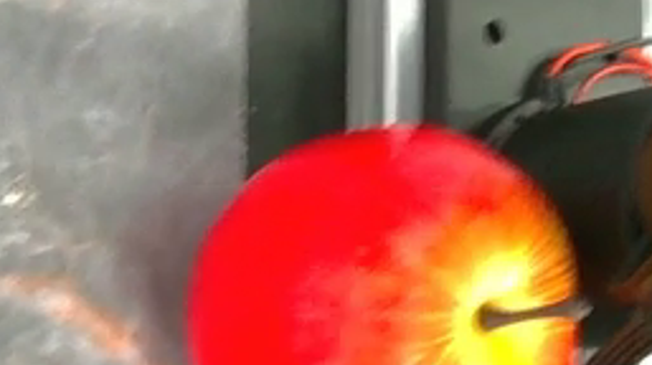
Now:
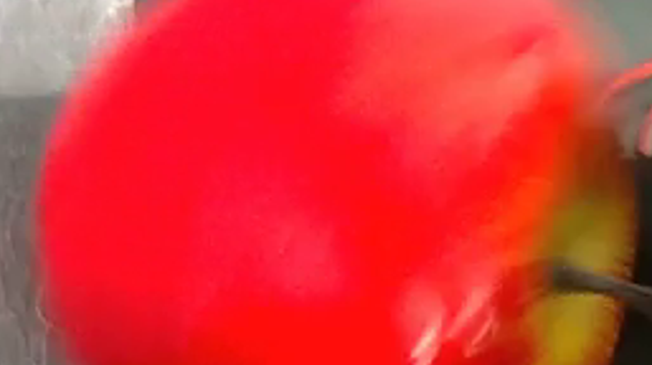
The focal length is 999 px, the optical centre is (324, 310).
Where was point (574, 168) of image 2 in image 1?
moved
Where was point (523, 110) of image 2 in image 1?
moved
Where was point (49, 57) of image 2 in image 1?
out of view
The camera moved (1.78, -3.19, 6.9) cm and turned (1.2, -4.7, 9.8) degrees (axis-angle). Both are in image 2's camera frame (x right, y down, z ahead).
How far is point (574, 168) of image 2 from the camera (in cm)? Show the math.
In image 1: it moved, so can't triangulate
Estimated depth ≈ 11.5 cm
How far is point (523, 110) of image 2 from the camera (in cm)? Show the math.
In image 1: it moved, so can't triangulate
Estimated depth ≈ 11.2 cm
